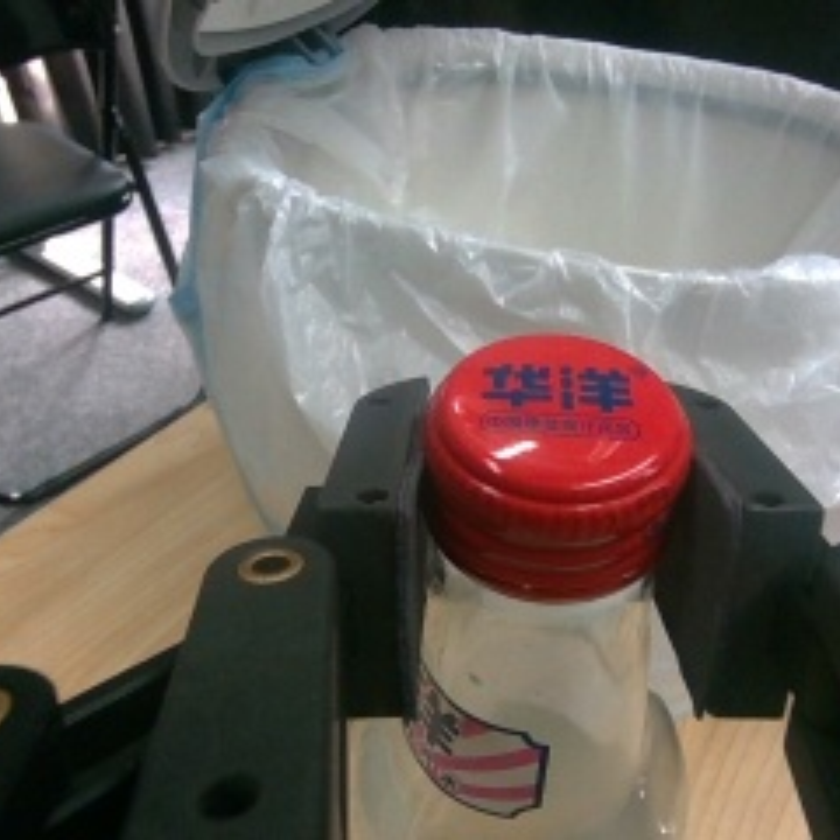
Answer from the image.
object width the red cap	2.9cm
line length the red cap @ (554, 425) to the bottle @ (533, 754)	4.2cm
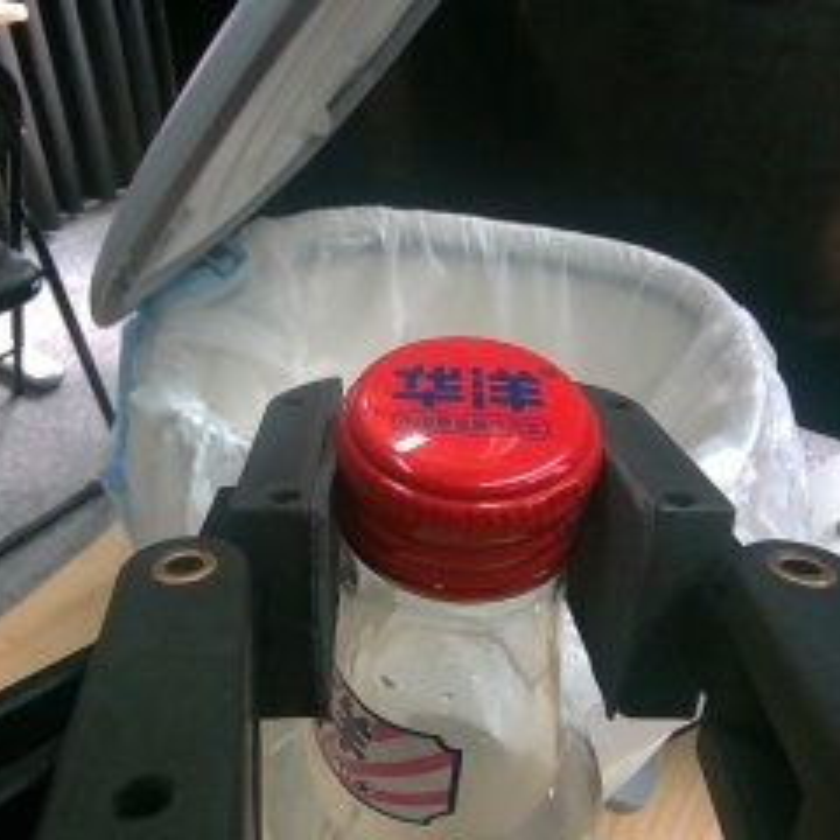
line length the red cap @ (467, 428) to the bottle @ (446, 754)	4.0cm
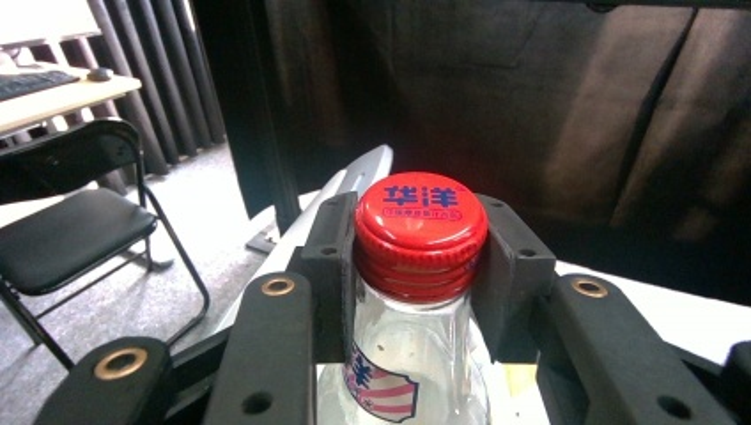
line length the red cap @ (420, 218) to the bottle @ (408, 381)	4.0cm
